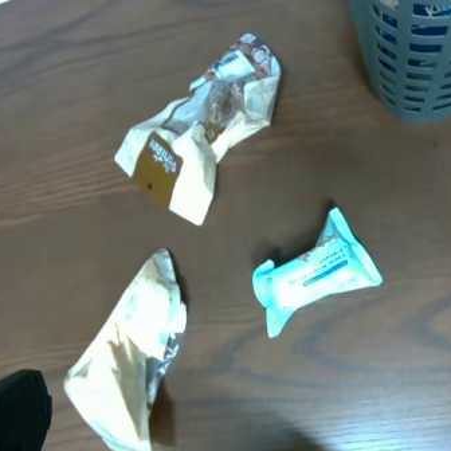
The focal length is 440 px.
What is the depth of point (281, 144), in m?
0.497
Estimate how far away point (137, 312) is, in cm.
45.0
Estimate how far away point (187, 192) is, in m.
0.480
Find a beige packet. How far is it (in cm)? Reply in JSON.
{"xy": [114, 376], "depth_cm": 42.3}
